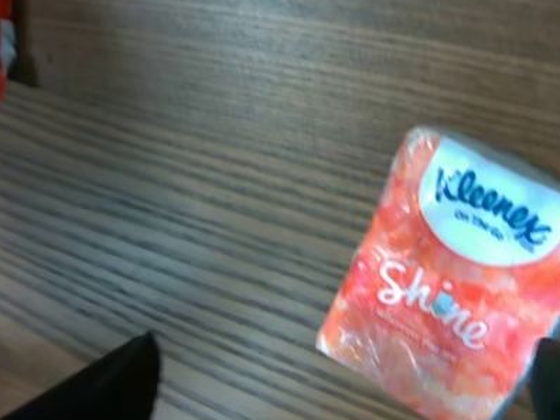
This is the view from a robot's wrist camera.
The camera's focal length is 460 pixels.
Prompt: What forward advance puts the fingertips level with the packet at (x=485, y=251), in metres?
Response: 0.026 m

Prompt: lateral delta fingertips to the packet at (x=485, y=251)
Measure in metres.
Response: 0.035 m to the right

